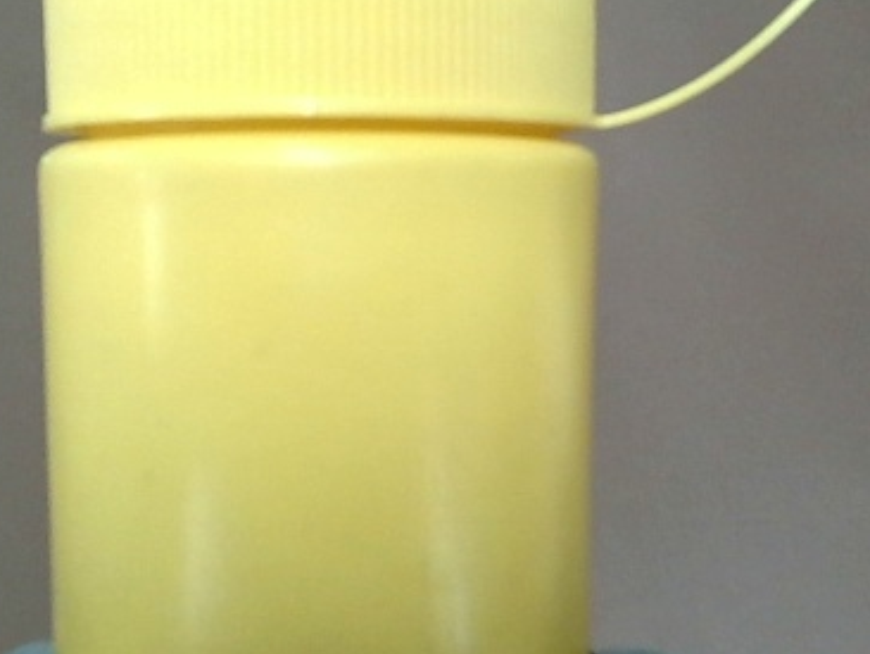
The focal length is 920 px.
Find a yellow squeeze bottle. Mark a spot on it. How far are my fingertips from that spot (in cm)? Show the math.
Where the fingertips would meet: at (366, 593), depth ≈ 16.4 cm
Yellow squeeze bottle: at (317, 196), depth ≈ 7.5 cm
Ahead = object depth - fingertip depth = 7.5 - 16.4 = -8.9 cm
Right of the fingertips ≈ 0.2 cm
Down from the fingertips ≈ -6.5 cm
Distance = √(ahead² + right² + down²) = √((-8.9)² + 0.2² + (-6.5)²) = 11.0 cm
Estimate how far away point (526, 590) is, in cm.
8.4
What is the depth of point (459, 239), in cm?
7.8
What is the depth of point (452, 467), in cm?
7.9
